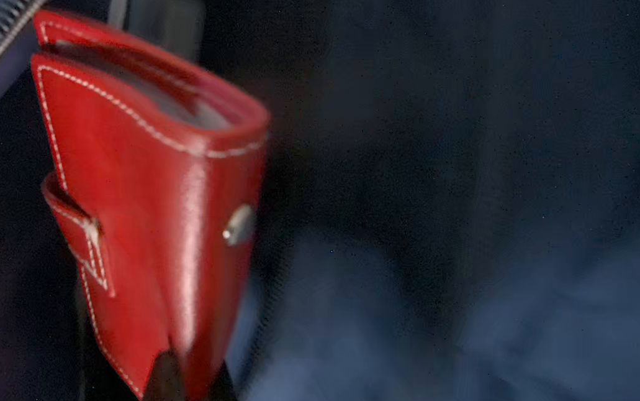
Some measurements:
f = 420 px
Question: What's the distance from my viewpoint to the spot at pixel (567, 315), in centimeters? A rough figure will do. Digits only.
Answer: 12

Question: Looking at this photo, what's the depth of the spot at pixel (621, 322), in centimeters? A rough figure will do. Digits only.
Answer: 12

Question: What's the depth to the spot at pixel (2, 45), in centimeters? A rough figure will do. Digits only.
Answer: 7

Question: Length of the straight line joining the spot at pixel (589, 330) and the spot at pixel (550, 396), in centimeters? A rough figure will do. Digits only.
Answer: 2

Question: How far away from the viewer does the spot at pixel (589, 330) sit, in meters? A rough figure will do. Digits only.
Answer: 0.12

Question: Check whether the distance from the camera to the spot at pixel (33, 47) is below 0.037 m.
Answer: no

